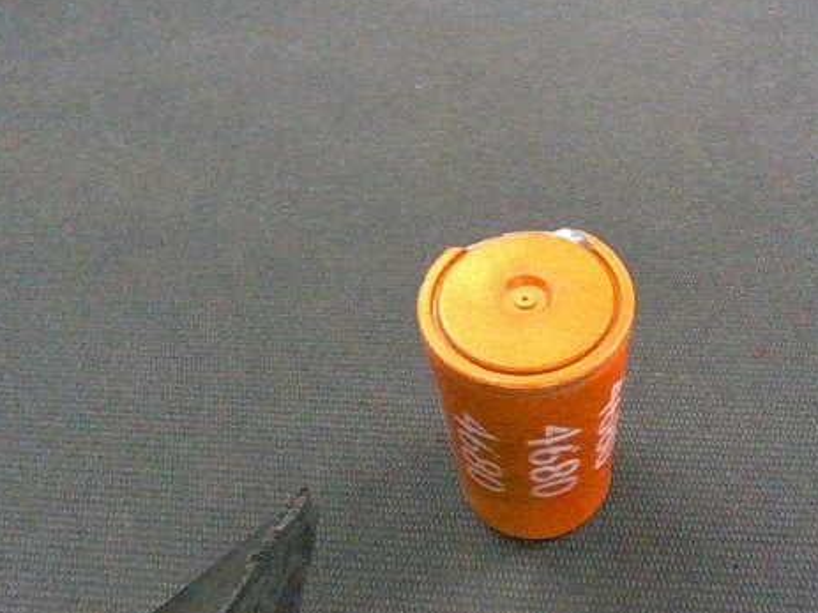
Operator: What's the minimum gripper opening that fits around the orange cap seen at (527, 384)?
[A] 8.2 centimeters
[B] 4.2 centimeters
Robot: B
